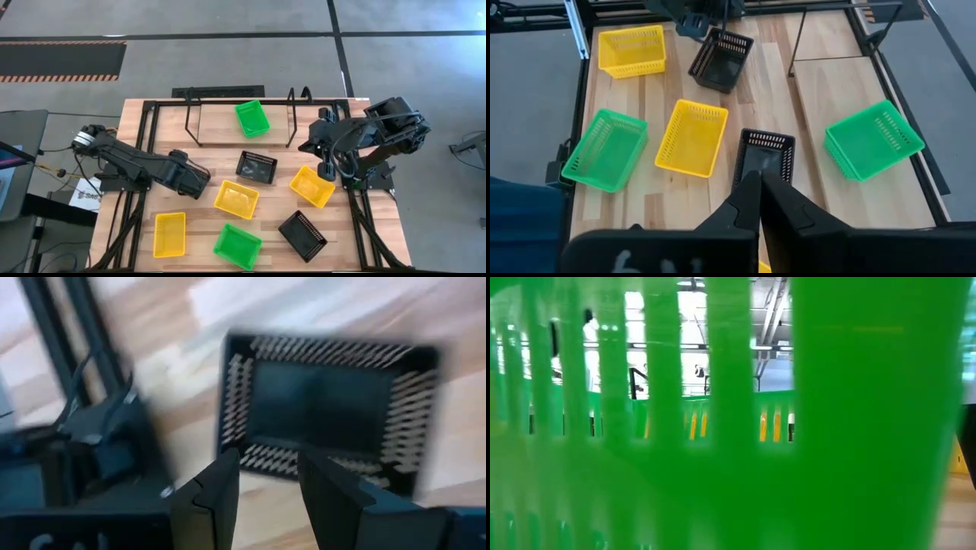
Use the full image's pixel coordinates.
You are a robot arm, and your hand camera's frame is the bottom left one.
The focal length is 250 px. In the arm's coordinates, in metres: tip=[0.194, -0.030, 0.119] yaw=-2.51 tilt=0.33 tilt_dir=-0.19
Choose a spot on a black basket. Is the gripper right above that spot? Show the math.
Black basket: at (327, 410)
Where the gripper would land: (288, 420)
Gap right in the picture ≈ 0.036 m
Gap up in the picture ≈ 0.011 m
Picture right, in the arm's axes = (cos(yaw), sin(yaw)) = (cos(-2.51), sin(-2.51)) = (-0.807, -0.590)
Picture up, in the arm's axes = (-sin(yaw), cos(yaw)) = (0.590, -0.807)
Move = gap right · picture right + gap up · picture up = 0.036 · (-0.807, -0.590) + 0.011 · (0.590, -0.807) = (-0.023, -0.030) m
Goal = tip + move = (0.194, -0.030) + (-0.023, -0.030) = (0.171, -0.060) m
Distance to move = √((-0.023)² + (-0.030)²) = 0.038 m
Lined up (within 0.02 m)? 0.038 ≥ 0.02, so no
